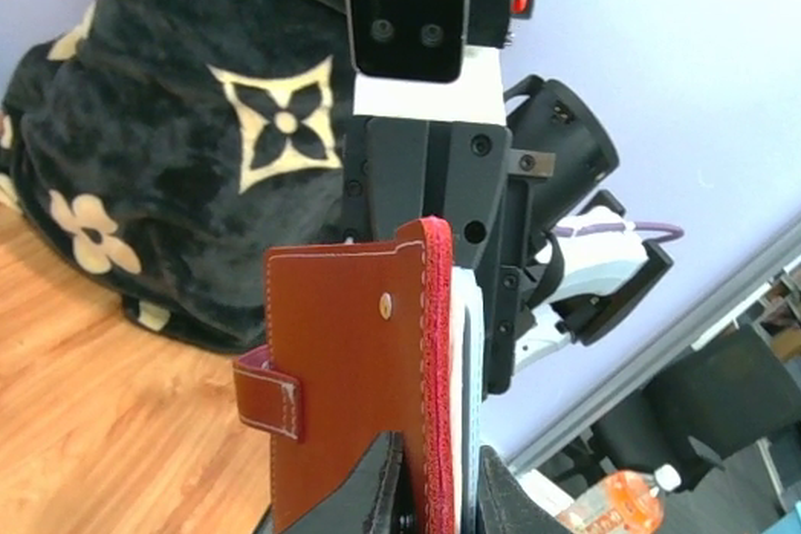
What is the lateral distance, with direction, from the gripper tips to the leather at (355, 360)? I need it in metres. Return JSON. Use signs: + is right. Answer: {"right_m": -0.021}
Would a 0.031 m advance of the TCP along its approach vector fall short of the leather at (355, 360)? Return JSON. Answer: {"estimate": false}
